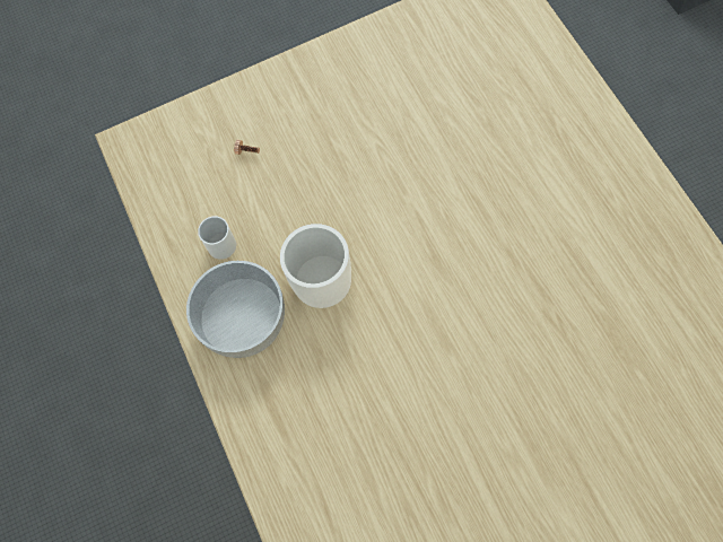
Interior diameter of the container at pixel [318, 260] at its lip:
7 cm
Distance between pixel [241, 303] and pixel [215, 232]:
10 cm
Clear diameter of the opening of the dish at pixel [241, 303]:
11 cm
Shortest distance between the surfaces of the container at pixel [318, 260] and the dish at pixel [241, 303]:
1 cm
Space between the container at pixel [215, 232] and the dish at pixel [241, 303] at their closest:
3 cm
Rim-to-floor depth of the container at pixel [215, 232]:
5 cm
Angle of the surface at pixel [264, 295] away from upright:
89 degrees
